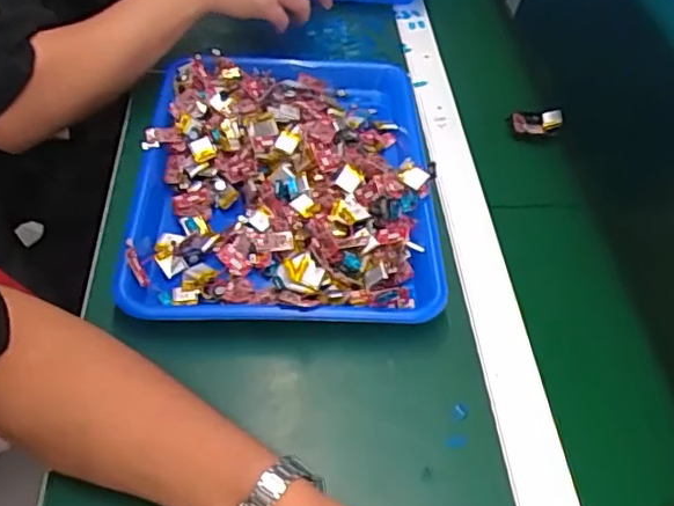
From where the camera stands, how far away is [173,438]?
37.0 cm

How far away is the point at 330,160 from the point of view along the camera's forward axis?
1.838 feet

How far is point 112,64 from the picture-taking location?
621 mm

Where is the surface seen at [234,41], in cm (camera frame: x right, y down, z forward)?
(-11.9, -24.7, 76.5)

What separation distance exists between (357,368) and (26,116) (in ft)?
1.26

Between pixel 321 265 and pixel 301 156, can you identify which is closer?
pixel 321 265

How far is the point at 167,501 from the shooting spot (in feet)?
1.22

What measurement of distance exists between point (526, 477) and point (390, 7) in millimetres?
585

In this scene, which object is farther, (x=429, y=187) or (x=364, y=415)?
(x=429, y=187)

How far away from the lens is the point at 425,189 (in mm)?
558

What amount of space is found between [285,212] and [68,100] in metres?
0.25

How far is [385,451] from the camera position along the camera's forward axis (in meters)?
0.44

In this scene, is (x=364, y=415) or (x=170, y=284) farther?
(x=170, y=284)

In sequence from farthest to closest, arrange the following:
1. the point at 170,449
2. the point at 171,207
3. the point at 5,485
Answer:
the point at 5,485, the point at 171,207, the point at 170,449

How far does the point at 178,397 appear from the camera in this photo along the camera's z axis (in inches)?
15.46

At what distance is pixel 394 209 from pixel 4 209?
0.49 m

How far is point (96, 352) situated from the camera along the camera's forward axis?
40.3cm

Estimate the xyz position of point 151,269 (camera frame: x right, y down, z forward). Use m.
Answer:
(-0.143, 0.012, 0.504)

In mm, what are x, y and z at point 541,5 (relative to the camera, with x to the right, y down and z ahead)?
(421, -511, 1354)

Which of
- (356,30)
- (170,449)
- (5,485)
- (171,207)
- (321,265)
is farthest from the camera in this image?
(5,485)

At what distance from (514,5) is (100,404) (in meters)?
1.30

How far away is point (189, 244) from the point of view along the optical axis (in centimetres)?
52.2

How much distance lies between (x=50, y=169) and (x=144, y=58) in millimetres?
224
